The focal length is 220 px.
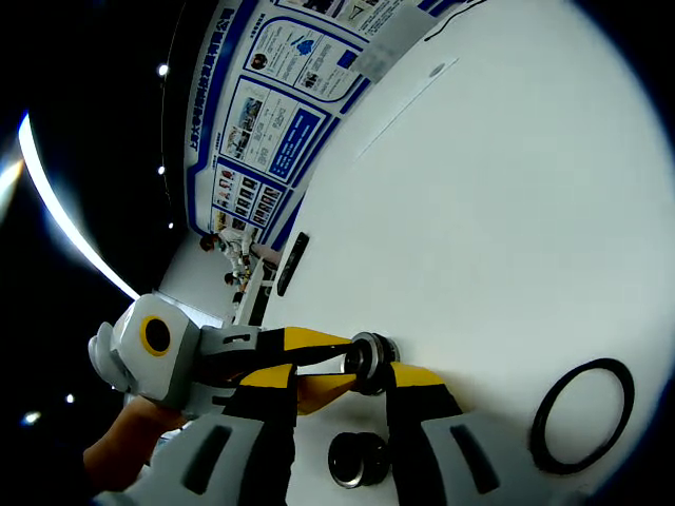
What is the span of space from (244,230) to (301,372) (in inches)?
149.39

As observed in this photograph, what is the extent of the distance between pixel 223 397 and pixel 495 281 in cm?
18.1

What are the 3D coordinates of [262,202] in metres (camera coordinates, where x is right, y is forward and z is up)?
(-1.162, 3.030, 0.854)

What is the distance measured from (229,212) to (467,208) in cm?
376.8

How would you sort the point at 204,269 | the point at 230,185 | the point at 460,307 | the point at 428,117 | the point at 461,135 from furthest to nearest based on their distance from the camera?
1. the point at 204,269
2. the point at 230,185
3. the point at 428,117
4. the point at 461,135
5. the point at 460,307

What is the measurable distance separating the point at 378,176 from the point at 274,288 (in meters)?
0.498

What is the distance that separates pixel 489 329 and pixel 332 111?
7.554ft

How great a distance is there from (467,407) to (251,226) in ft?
12.540

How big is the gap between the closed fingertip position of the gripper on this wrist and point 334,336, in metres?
0.028

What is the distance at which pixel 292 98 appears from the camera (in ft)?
5.644

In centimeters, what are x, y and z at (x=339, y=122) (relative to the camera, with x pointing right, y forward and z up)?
(-2.9, 193.4, 139.4)

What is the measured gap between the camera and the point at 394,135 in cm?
29.8

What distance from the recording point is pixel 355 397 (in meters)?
0.148

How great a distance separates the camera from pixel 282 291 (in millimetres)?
510

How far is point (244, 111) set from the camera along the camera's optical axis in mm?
1829

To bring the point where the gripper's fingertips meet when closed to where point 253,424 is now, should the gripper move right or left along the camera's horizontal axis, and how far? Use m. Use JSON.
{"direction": "left", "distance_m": 0.031}

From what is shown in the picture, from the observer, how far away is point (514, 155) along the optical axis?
0.100 meters

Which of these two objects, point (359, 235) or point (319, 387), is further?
point (359, 235)

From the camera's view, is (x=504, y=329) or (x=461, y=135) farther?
(x=461, y=135)

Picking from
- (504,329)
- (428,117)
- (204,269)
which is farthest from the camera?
(204,269)

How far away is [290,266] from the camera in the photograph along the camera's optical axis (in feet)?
1.652

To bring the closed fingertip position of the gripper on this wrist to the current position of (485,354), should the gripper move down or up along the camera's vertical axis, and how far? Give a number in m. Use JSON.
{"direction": "up", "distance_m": 0.018}

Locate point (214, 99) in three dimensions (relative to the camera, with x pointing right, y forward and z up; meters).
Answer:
(-1.395, 1.663, 1.777)

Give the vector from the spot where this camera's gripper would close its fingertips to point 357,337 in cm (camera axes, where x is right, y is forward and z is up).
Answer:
(0.6, 2.4, 0.9)

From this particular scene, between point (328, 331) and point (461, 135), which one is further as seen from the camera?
point (328, 331)

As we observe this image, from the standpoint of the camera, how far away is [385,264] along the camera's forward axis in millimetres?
192

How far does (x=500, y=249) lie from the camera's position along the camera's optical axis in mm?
97
